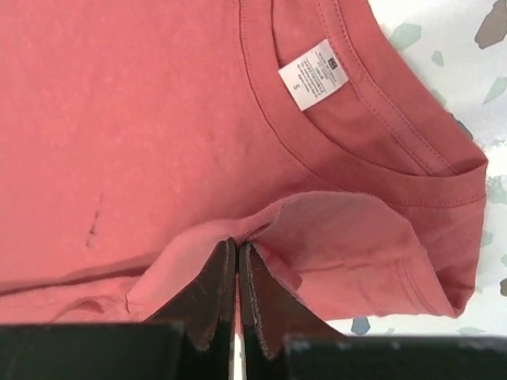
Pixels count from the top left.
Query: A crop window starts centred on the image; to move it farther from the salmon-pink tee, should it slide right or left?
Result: Right.
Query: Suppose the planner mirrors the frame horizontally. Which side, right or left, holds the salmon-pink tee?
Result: Right.
